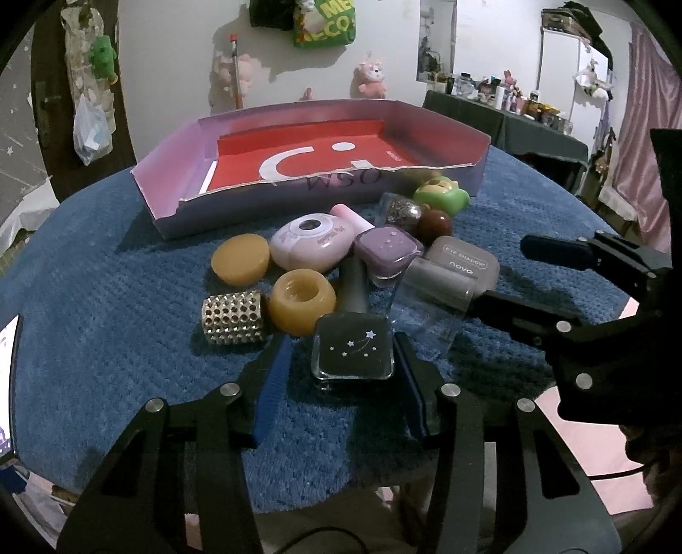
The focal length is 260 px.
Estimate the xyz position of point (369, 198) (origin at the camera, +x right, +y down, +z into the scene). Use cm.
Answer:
(2.6, -6.2, 21.4)

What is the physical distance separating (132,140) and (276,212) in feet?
5.193

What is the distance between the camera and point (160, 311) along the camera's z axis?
0.137 metres

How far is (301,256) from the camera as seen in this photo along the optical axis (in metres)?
0.145

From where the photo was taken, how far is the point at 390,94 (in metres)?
1.332

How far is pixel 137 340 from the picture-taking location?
121mm

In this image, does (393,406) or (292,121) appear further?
(292,121)

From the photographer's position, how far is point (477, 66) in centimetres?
124.5

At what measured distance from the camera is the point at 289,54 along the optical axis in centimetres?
103.0

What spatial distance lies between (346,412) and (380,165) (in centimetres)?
27.1

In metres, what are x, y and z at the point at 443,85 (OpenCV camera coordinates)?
(0.671, -1.192, 1.264)

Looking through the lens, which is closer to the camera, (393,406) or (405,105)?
(393,406)

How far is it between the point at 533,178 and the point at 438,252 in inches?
13.65

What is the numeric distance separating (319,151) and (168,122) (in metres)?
1.350

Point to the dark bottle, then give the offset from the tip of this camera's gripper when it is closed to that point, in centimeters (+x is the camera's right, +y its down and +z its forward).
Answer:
(352, 349), offset (0.6, -0.3, -2.6)

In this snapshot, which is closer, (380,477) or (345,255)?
(380,477)

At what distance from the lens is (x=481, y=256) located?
0.148 m

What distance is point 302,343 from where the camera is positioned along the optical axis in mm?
127
